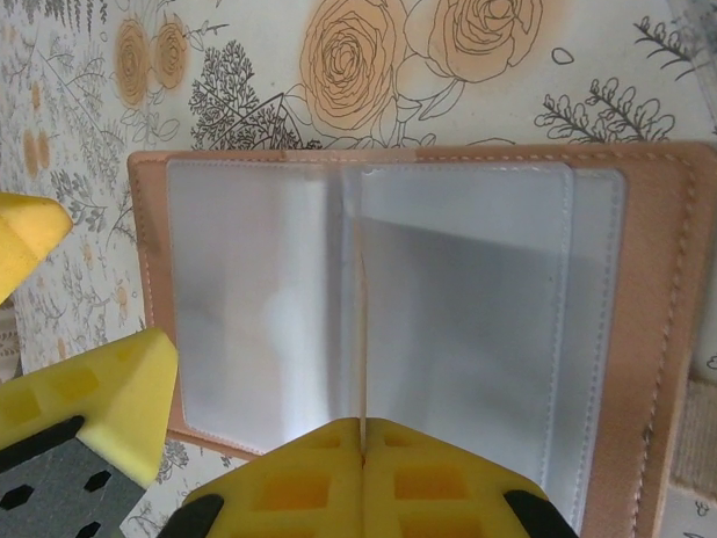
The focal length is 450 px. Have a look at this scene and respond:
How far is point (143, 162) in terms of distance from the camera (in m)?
0.15

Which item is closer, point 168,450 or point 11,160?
point 168,450

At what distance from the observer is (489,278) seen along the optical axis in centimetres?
10.0

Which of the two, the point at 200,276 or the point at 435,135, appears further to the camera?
the point at 200,276

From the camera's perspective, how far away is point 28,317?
456 millimetres

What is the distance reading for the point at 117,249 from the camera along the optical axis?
26.3 centimetres

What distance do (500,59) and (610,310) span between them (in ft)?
0.19

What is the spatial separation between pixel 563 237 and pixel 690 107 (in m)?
0.03

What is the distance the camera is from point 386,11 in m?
0.11

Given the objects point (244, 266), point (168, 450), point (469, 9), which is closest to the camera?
point (469, 9)

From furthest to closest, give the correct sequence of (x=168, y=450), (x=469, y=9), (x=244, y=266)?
(x=168, y=450), (x=244, y=266), (x=469, y=9)

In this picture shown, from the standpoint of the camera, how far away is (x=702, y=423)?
81 millimetres

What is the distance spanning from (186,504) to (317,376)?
2.94 inches

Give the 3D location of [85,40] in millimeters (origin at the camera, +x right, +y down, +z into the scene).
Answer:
(-155, -130, 253)

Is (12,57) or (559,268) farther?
(12,57)

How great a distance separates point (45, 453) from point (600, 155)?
0.419 feet

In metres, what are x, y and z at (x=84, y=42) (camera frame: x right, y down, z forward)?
(-0.156, -0.129, 0.255)

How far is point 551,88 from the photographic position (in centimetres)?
9.1

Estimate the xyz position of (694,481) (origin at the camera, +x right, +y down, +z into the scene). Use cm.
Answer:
(6.2, 3.9, 8.3)

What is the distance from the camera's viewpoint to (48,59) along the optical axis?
0.30 metres

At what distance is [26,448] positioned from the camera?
0.10m

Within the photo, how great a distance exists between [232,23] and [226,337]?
110 millimetres

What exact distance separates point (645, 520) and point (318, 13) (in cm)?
14.6
